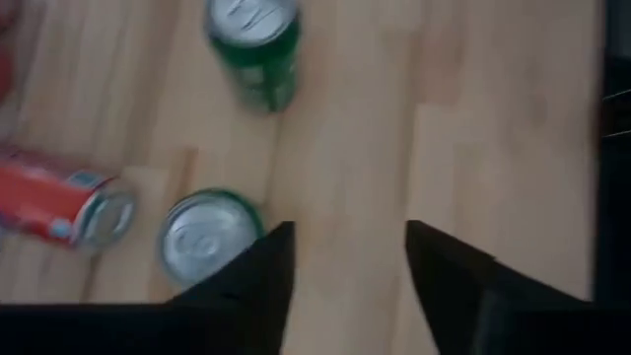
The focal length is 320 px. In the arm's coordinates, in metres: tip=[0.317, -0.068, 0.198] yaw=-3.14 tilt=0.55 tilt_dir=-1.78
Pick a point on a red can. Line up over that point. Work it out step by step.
Red can: pixel (66, 202)
Spot straight below the gripper: (302, 238)
Gap right in the picture ≈ -0.176 m
Gap up in the picture ≈ 0.025 m
Picture right, in the arm's axes = (cos(yaw), sin(yaw)) = (cos(-3.14), sin(-3.14)) = (-1.000, -0.002)
Picture up, in the arm's axes = (-sin(yaw), cos(yaw)) = (0.002, -1.000)
Move = gap right * picture right + gap up * picture up = -0.176 * (-1.000, -0.002) + 0.025 * (0.002, -1.000) = (0.176, -0.025) m
Goal = tip + move = (0.317, -0.068) + (0.176, -0.025) = (0.493, -0.093) m
Distance to move = sqrt(0.176^2 + (-0.025)^2) = 0.178 m
Lined up before moving (within 0.02 m)? 0.178 >= 0.02, so no
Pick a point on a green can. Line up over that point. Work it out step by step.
Green can: pixel (252, 26)
Spot straight below the gripper: (302, 238)
Gap right in the picture ≈ -0.042 m
Gap up in the picture ≈ 0.127 m
Picture right, in the arm's axes = (cos(yaw), sin(yaw)) = (cos(-3.14), sin(-3.14)) = (-1.000, -0.002)
Picture up, in the arm's axes = (-sin(yaw), cos(yaw)) = (0.002, -1.000)
Move = gap right * picture right + gap up * picture up = -0.042 * (-1.000, -0.002) + 0.127 * (0.002, -1.000) = (0.042, -0.127) m
Goal = tip + move = (0.317, -0.068) + (0.042, -0.127) = (0.359, -0.195) m
Distance to move = sqrt(0.042^2 + (-0.127)^2) = 0.134 m
Lined up before moving (within 0.02 m)? 0.134 >= 0.02, so no
